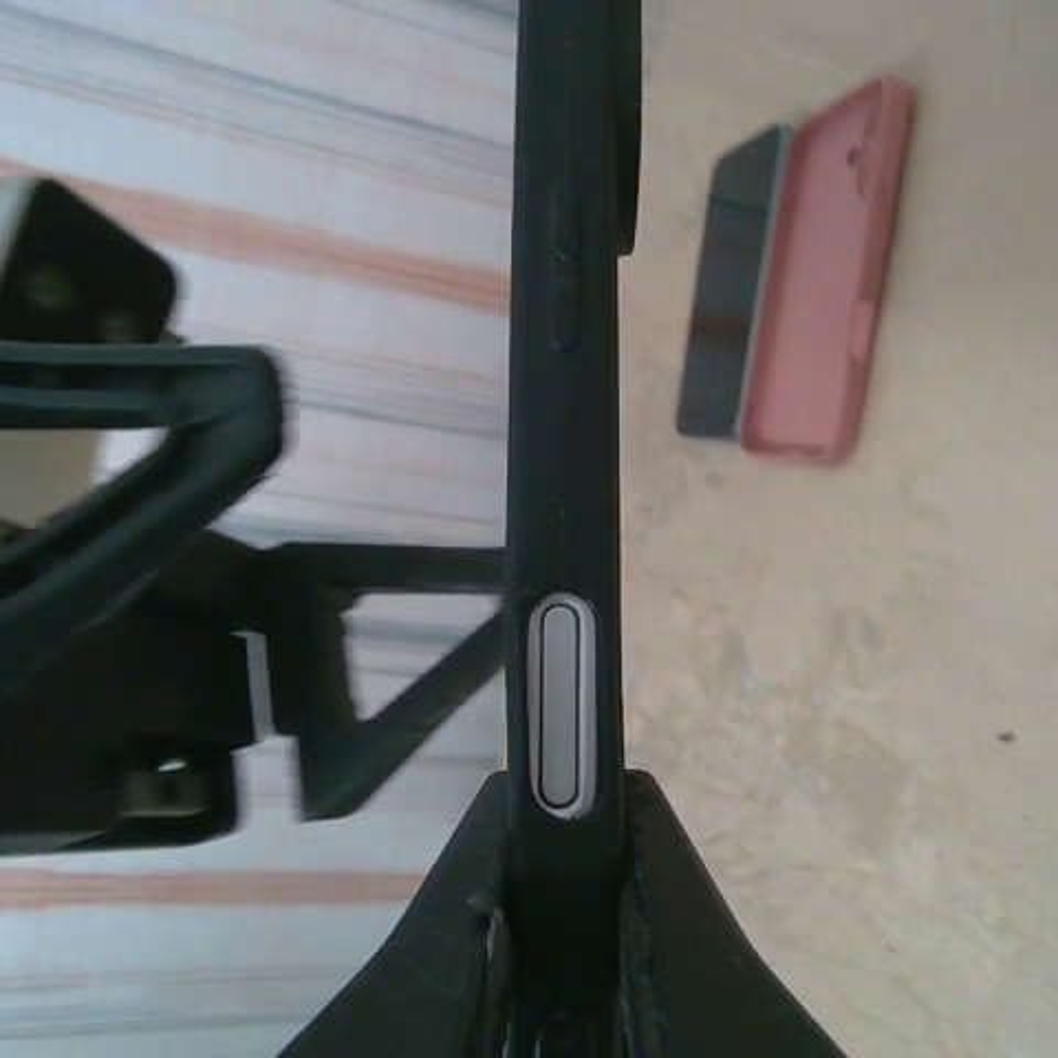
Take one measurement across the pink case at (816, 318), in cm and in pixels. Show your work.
Real size ≈ 15.2 cm
Opposite edges: (794, 459), (853, 93)
Size in the image = √((853 − 794)² + (459 − 93)²) = 371 px
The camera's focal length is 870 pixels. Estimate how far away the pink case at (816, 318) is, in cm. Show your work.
Distance = focal length × real size / size in the image = 870 × 15.2 / 371 = 35.6 cm
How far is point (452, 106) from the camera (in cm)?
69.9
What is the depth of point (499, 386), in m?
0.740
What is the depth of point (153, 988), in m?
0.706
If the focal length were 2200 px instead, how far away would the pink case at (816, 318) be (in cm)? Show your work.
Distance = focal length × real size / size in the image = 2200 × 15.2 / 371 = 90.1 cm
